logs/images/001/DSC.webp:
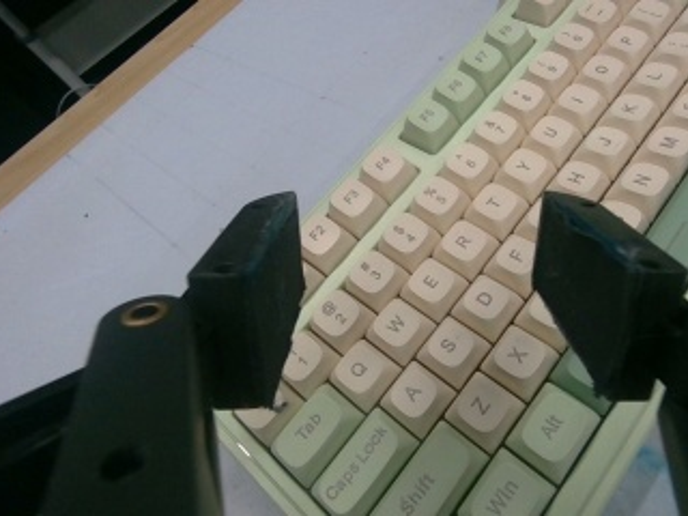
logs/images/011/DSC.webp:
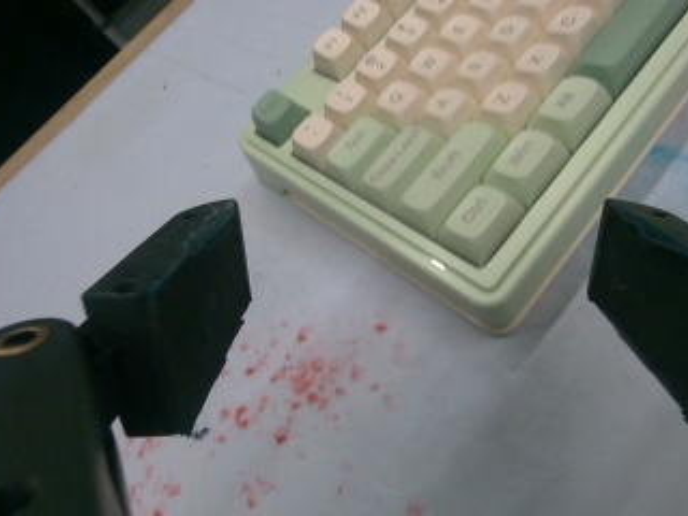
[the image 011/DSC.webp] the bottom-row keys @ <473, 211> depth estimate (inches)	5
